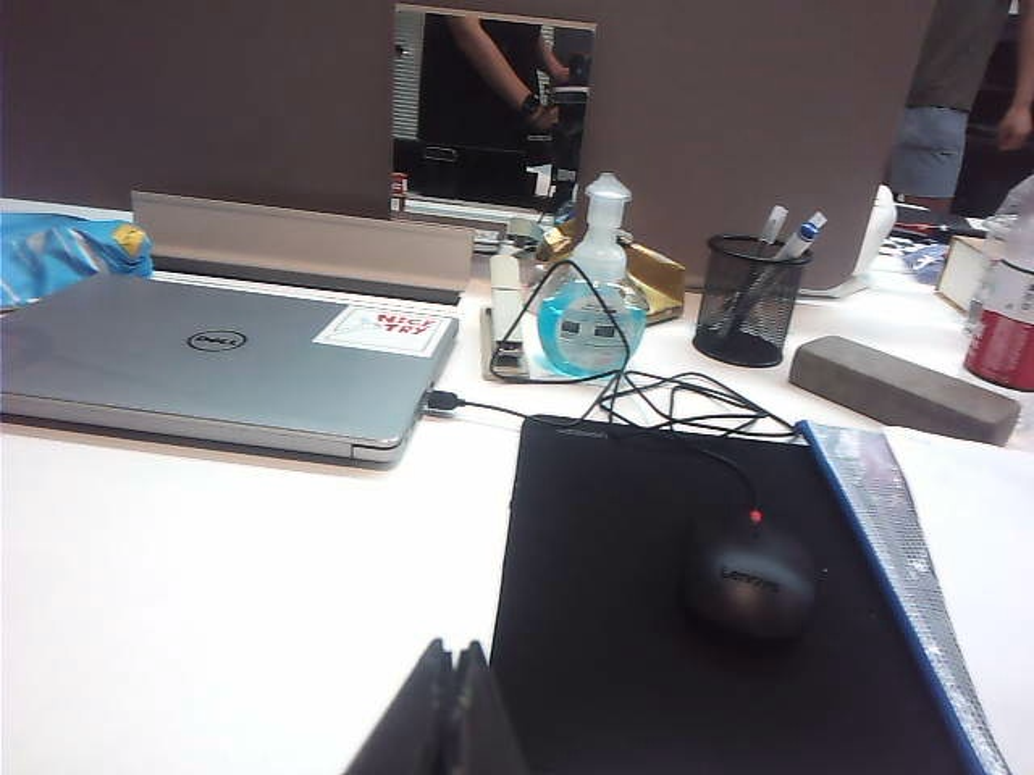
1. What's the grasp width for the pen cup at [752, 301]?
8.0 cm
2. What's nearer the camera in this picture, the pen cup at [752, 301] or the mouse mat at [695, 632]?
The mouse mat
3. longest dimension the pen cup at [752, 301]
11.6 cm
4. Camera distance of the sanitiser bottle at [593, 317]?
58.0 cm
